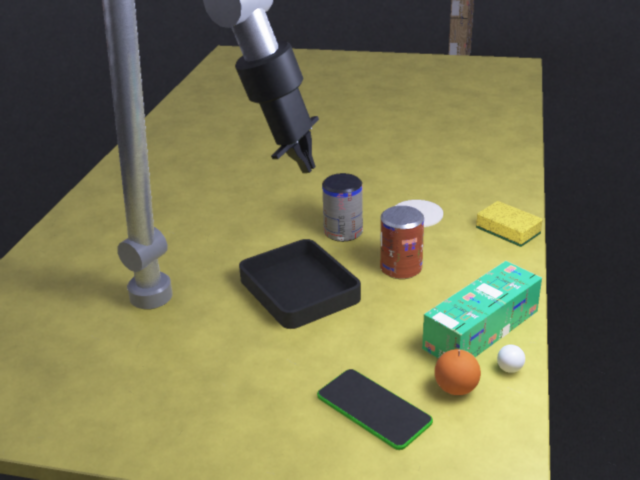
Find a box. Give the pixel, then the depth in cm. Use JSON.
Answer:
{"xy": [482, 311], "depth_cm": 118.1}

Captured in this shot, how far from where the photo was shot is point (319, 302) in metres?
1.273

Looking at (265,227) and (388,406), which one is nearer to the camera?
(388,406)

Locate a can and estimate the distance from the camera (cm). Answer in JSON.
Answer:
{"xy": [342, 207], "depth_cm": 144.3}

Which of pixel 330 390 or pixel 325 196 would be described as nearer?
pixel 330 390

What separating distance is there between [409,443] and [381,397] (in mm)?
90

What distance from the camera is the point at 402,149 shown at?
181.2 cm

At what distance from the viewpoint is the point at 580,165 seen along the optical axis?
3.105 meters

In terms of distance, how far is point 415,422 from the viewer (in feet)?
3.532

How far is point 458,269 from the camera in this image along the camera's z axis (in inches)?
54.97

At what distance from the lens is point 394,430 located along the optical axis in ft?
3.495

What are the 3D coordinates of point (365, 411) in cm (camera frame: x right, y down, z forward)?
(6.3, 23.7, 109.7)

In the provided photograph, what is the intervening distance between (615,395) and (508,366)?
1.026 meters

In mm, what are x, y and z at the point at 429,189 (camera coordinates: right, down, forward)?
(227, -105, 1647)

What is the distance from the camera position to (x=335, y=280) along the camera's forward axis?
4.514 ft

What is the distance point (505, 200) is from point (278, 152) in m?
0.762

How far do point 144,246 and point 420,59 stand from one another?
1303mm

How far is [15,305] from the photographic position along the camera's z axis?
1.352 metres

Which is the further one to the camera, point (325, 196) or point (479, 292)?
point (325, 196)
